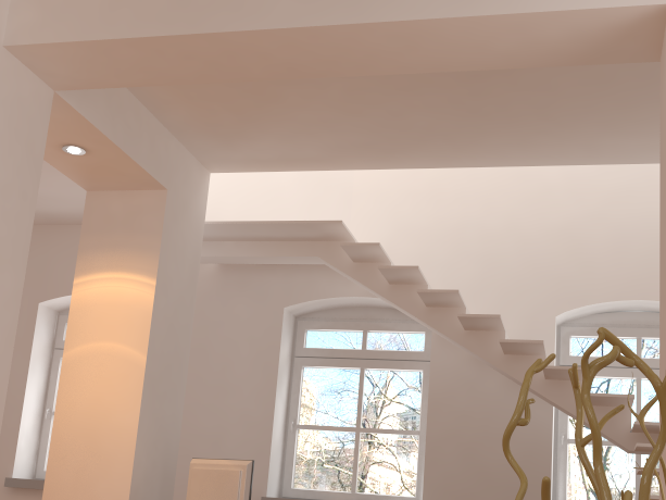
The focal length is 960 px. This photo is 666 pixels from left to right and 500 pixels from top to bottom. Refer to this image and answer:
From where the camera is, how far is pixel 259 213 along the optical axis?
8672 millimetres

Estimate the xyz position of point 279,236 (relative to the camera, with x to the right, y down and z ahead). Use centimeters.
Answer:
(-42, -11, 767)

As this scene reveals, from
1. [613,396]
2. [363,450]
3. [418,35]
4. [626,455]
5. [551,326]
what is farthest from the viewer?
[363,450]

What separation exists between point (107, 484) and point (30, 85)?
2.64m

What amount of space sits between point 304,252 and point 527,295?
6.06ft

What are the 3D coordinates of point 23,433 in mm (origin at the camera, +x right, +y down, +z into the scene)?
(-2830, 1671, 8688)

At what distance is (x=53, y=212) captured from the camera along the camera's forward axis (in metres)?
8.80

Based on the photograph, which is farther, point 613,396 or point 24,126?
point 613,396

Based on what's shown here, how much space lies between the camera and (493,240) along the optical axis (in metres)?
8.05

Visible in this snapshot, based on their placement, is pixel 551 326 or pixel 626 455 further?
pixel 626 455

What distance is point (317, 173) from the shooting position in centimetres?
864

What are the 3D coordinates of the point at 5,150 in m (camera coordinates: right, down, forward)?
(-1.65, -0.50, 4.89)

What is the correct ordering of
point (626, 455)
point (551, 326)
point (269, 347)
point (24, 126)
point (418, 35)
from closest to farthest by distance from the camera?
1. point (418, 35)
2. point (24, 126)
3. point (551, 326)
4. point (269, 347)
5. point (626, 455)

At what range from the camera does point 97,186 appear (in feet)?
22.3

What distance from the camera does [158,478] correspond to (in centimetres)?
656

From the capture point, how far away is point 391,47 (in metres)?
4.59

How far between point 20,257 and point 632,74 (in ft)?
11.5

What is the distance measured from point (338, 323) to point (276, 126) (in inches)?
98.1

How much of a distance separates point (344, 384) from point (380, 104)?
4682 mm

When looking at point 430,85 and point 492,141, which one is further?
point 492,141

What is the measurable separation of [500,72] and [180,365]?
3087mm

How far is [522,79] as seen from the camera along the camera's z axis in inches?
223

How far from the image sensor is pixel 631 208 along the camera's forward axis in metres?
7.85
